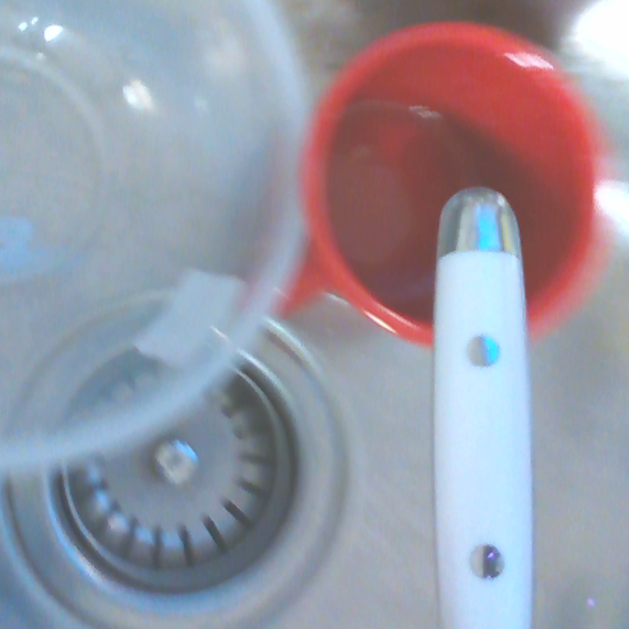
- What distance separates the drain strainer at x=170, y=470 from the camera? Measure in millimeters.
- 319mm
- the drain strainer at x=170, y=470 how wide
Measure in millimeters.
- 52mm
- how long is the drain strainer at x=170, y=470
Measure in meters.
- 0.077m
